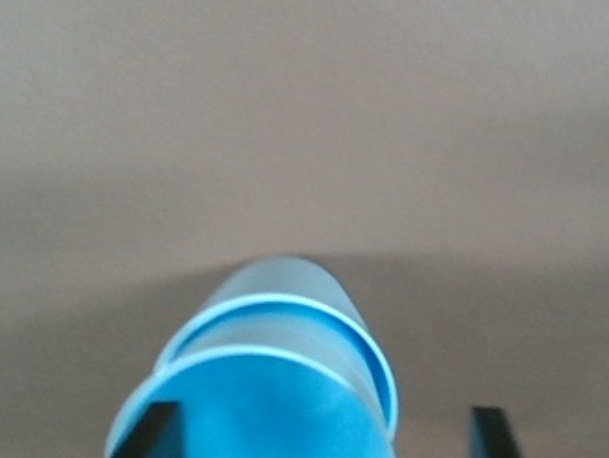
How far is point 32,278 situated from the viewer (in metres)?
0.304

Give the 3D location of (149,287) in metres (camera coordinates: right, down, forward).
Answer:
(-0.063, 0.024, 0.304)

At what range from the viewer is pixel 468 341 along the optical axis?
30.7cm

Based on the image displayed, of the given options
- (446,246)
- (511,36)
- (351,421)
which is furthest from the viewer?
(446,246)

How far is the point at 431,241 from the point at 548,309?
60mm

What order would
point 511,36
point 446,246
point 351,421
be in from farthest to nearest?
point 446,246, point 511,36, point 351,421

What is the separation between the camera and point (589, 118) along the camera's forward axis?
0.284 meters

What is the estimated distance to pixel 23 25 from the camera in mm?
281

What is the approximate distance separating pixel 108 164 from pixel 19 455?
0.434 ft

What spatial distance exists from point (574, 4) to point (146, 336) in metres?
0.220

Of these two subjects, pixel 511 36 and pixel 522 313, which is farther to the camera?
pixel 522 313

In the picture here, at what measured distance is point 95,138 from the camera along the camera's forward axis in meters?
0.291

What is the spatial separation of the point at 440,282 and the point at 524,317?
4.0 centimetres

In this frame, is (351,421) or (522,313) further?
(522,313)

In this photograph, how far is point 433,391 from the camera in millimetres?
313

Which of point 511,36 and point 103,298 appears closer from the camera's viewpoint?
point 511,36

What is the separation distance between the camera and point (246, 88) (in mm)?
284

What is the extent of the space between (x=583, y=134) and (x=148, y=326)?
0.196 m

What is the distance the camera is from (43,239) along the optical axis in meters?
0.300

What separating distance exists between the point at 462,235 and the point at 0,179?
0.611 feet

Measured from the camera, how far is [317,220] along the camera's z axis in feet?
0.971

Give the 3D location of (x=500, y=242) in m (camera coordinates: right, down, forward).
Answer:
(0.082, 0.006, 0.297)

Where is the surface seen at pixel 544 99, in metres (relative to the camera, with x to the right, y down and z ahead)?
(0.097, -0.052, 0.282)
